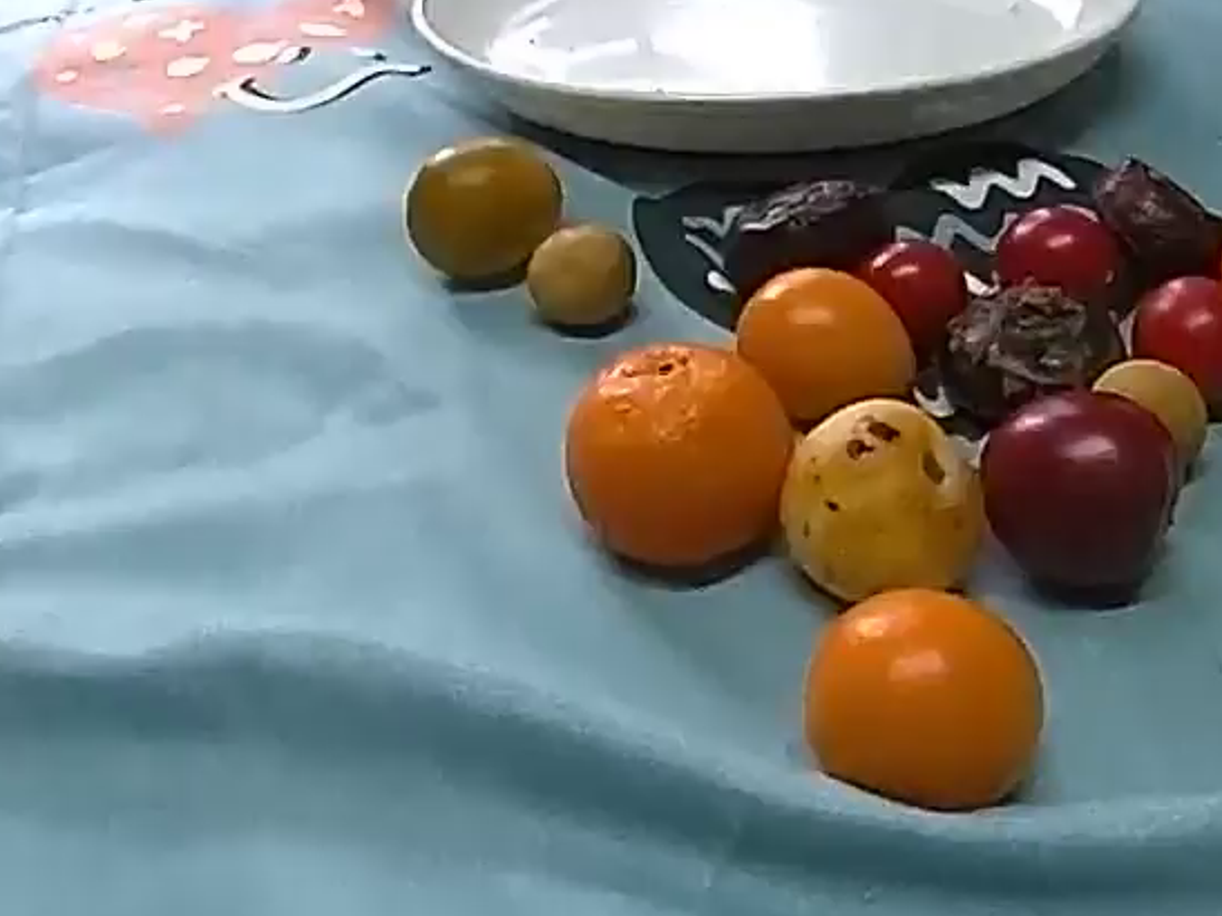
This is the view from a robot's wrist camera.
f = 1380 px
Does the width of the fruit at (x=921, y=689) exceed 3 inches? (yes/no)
No
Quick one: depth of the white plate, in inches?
19.2 inches
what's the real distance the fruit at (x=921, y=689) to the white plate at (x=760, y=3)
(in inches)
14.3 inches
